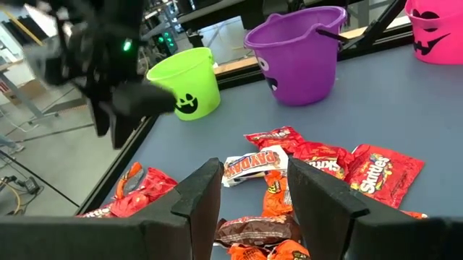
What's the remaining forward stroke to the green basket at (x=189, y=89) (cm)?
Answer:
37.1 cm along the approach axis.
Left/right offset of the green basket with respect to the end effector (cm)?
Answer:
Estimate: 9.9 cm left.
